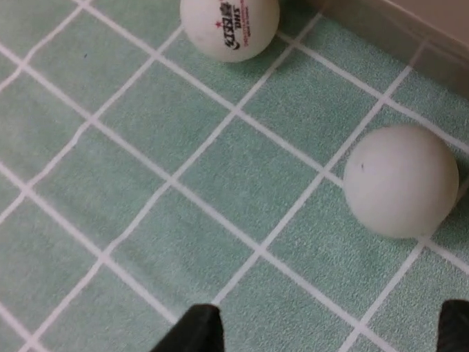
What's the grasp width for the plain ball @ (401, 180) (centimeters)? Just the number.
3.9

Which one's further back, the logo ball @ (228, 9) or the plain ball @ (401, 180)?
logo ball

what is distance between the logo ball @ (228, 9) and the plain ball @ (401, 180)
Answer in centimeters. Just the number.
9.6

